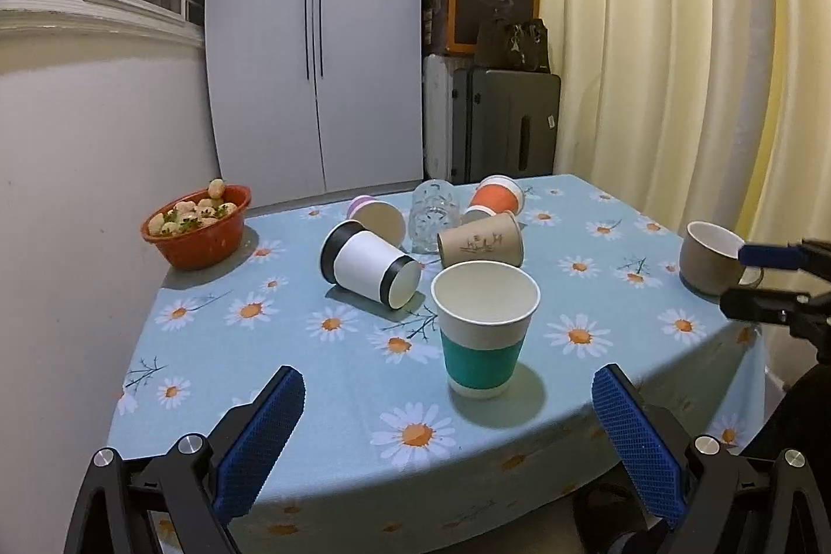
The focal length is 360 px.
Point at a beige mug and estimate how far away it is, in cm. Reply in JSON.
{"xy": [711, 269], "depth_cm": 36.1}
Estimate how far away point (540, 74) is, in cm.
123.1
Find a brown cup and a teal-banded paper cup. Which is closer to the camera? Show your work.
Brown cup: pixel (493, 238), depth ≈ 39.9 cm
Teal-banded paper cup: pixel (486, 301), depth ≈ 27.9 cm
Comparison: 27.9 < 39.9
Closer: teal-banded paper cup
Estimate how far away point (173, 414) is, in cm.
23.1
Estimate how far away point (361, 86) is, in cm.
148.4
